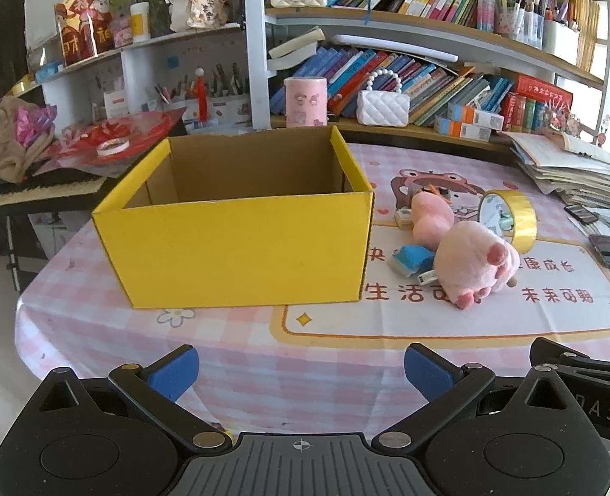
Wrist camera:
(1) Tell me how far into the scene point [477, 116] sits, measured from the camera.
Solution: 66 cm
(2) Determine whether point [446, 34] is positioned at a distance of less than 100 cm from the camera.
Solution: yes
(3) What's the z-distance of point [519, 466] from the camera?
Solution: 4 cm
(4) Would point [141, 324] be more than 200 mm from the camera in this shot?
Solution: yes
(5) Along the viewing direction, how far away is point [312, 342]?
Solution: 27 cm
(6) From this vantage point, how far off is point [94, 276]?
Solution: 34 cm
